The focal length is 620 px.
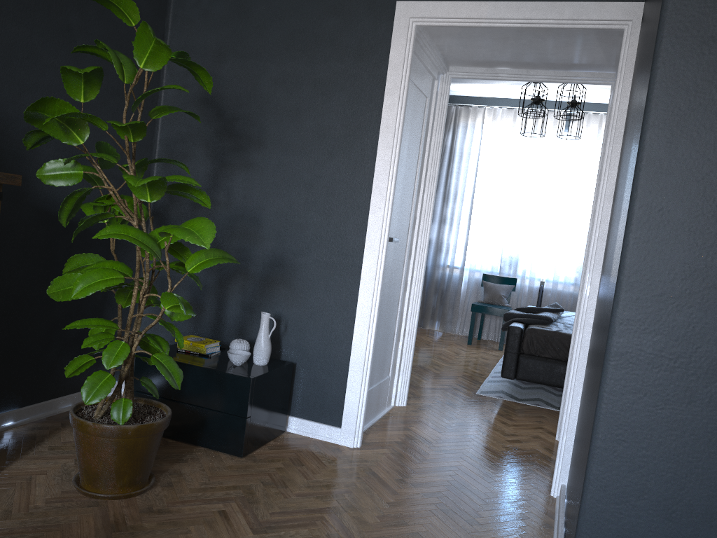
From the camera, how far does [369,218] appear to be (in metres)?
3.17

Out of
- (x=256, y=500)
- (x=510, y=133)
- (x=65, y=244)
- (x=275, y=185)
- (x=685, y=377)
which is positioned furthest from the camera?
(x=510, y=133)

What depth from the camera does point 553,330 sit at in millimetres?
4734

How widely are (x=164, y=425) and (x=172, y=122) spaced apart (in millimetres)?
1896

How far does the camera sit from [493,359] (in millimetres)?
6288

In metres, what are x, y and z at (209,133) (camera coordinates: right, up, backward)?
(-0.84, 0.82, -3.50)

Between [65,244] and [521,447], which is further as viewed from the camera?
[521,447]

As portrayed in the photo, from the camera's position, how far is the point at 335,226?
327cm

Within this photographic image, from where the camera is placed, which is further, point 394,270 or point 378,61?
point 394,270

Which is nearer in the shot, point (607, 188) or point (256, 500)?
point (256, 500)

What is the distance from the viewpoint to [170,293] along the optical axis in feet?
7.18

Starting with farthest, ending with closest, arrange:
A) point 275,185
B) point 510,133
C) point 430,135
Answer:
1. point 510,133
2. point 430,135
3. point 275,185

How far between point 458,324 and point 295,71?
4.91m

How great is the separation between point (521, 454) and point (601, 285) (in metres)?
1.28

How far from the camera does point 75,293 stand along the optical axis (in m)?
2.20

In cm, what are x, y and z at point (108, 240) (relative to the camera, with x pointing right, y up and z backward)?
(-135, 21, -337)

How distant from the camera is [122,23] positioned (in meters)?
3.23

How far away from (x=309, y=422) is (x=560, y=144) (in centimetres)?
522

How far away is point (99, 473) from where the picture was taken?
7.65 feet

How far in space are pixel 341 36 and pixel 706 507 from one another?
2634 millimetres

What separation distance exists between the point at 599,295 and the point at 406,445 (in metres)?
1.34

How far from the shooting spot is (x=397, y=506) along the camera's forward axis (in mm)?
2617

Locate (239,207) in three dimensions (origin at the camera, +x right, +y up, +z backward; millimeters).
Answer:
(-664, 396, -3454)
